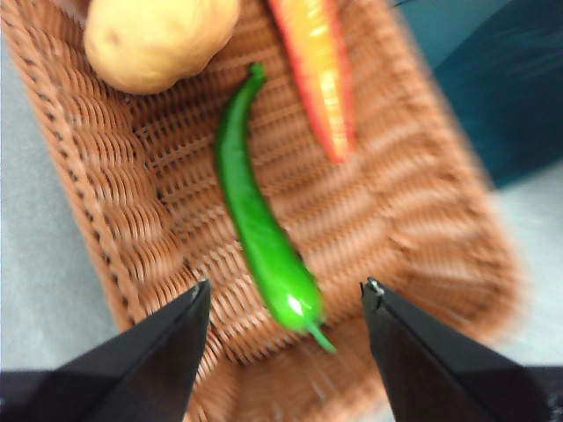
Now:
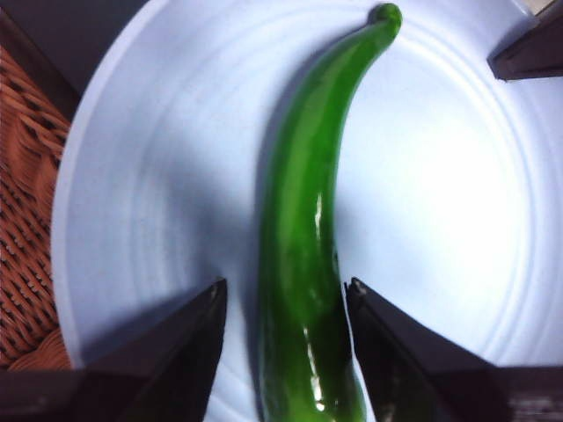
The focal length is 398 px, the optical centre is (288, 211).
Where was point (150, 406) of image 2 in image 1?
on the gripper
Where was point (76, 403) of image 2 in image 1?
on the gripper
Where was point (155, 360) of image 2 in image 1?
on the gripper
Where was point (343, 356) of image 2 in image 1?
moved
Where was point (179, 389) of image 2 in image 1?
on the gripper
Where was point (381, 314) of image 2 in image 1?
on the gripper
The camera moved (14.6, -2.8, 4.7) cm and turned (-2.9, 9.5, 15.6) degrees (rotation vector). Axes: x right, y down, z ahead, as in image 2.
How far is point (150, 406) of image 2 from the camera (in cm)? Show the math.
Match in image 1: it moves with the camera, so can't triangulate
Depth by eye: about 7.6 cm
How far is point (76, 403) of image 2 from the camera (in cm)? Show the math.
Match in image 1: it moves with the camera, so can't triangulate
Depth by eye: about 5.3 cm
